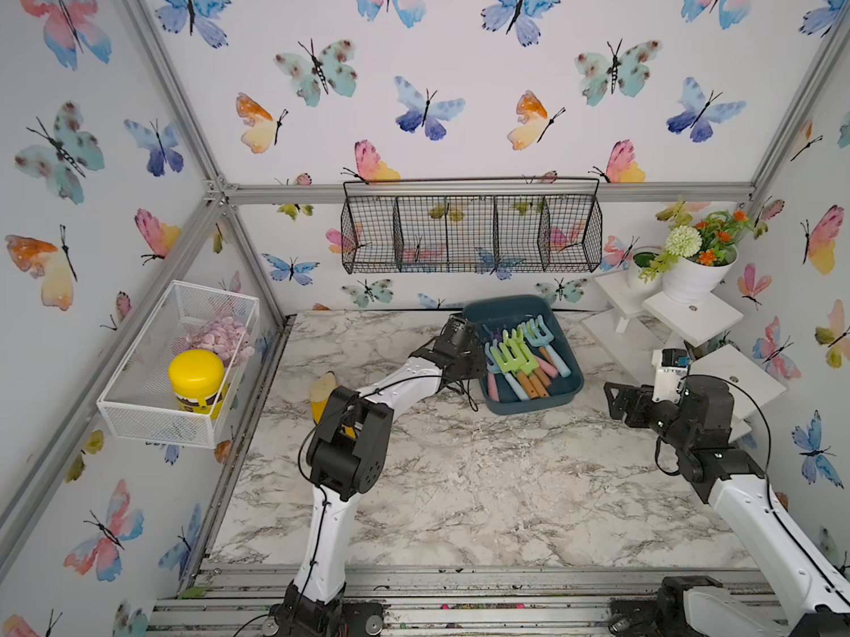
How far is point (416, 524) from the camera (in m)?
0.874
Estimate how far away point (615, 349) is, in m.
1.160
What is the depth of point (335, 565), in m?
0.639
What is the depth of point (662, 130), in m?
0.889
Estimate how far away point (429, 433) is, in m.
1.005
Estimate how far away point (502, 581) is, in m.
0.824
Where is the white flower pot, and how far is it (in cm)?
(691, 280), 89.4 cm
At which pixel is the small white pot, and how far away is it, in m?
(638, 258), 1.042 m
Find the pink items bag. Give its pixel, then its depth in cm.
(228, 338), 70.5 cm
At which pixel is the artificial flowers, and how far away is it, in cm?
(713, 241), 84.3 cm
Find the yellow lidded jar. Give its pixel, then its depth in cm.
(197, 374), 64.5 cm
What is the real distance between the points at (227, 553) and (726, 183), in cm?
130.2
